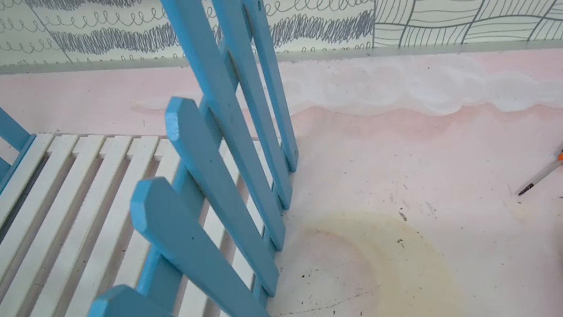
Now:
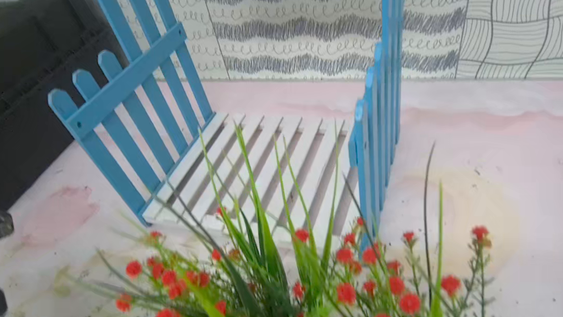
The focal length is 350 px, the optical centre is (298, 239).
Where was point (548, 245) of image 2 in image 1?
out of view
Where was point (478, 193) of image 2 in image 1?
[404, 253]
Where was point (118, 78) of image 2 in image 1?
out of view
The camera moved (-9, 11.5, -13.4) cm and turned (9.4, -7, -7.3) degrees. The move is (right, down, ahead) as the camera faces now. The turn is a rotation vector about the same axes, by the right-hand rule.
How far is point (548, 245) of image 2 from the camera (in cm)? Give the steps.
Match in image 1: out of view, so can't triangulate
Depth ≈ 33.9 cm
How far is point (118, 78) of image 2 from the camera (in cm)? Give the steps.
Match in image 1: out of view, so can't triangulate
Depth ≈ 38.3 cm
